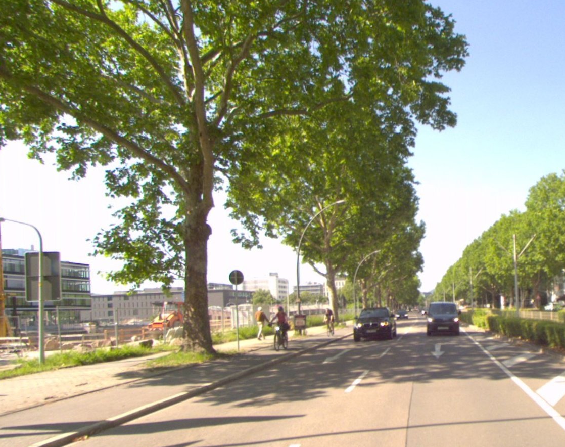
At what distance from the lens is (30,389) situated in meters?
12.4

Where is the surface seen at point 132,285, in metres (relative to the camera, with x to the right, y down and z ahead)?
(-4.35, 2.03, 16.18)

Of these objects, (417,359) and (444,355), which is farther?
(444,355)

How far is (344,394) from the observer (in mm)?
8931

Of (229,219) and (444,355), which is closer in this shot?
(444,355)

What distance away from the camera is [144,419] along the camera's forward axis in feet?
27.5

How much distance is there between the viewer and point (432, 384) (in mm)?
9507

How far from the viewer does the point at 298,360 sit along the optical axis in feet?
54.6

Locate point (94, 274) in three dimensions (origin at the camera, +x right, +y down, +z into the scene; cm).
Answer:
(-528, 168, 1601)

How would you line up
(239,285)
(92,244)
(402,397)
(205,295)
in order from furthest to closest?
(239,285) > (205,295) > (92,244) > (402,397)

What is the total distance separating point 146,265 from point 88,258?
1396 mm

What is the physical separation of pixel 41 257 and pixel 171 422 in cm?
1019

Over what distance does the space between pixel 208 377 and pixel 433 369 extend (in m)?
5.87

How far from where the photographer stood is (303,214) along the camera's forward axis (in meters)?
45.2

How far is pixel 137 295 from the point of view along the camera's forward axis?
1676cm

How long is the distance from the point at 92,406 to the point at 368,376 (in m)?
5.61

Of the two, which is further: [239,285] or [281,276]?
[281,276]

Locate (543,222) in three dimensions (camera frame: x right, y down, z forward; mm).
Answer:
(34333, -1014, 55962)

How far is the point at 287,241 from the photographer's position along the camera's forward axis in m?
43.7

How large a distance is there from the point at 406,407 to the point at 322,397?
218cm

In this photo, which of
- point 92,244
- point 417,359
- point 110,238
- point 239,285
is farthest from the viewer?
point 239,285

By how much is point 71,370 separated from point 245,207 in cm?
1260

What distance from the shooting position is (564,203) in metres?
58.5
